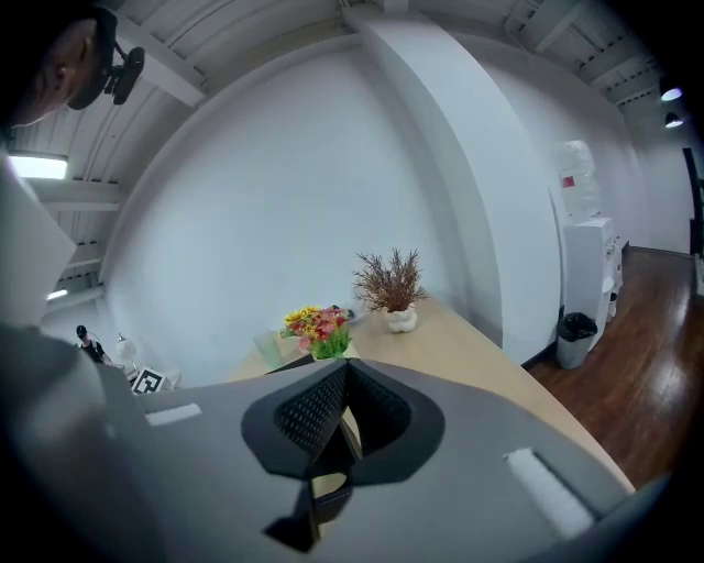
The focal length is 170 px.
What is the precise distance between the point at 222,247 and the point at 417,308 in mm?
1198

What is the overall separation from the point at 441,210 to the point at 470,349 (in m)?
0.748

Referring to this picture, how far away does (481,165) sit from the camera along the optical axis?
0.524 meters

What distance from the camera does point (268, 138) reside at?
2.595 feet

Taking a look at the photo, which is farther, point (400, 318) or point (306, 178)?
point (306, 178)

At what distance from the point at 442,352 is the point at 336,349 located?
0.269 m

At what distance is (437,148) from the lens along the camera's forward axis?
0.678 metres

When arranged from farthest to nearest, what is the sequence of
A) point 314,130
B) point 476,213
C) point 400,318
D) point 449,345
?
point 314,130, point 476,213, point 400,318, point 449,345

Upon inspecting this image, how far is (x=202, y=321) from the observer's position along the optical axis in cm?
103.6

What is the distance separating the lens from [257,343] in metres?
0.551

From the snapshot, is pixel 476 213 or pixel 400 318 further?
pixel 476 213

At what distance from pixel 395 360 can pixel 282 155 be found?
3.815ft

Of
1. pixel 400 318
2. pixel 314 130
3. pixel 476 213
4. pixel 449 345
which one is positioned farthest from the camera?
pixel 314 130

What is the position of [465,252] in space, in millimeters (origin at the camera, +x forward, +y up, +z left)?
(808, 150, -629)

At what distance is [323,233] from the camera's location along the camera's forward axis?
2.868 ft

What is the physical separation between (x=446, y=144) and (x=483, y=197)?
0.323 meters

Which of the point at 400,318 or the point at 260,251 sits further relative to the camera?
the point at 260,251

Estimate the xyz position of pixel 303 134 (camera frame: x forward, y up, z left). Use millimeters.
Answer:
(781, 863, 292)

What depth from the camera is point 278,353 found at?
0.584 metres

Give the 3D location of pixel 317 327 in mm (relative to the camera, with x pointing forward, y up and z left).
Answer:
(390, -116, 85)

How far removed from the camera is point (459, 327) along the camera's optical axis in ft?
1.402

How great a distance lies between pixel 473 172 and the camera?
0.538 m

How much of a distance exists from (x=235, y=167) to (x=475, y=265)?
5.117 ft
